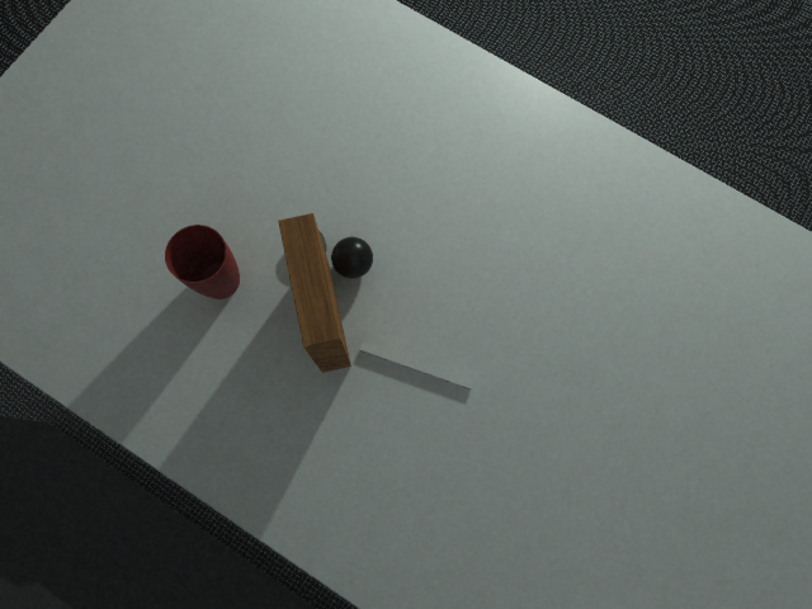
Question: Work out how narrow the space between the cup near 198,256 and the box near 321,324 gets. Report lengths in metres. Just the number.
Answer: 0.07

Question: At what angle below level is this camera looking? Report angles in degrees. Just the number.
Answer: 76

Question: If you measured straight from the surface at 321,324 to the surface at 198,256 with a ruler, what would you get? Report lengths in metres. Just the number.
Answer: 0.27

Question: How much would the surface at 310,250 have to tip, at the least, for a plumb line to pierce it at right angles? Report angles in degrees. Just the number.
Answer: 0

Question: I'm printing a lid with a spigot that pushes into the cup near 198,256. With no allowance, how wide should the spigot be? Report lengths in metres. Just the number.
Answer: 0.07

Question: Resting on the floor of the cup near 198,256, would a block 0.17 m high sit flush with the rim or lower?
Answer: No.

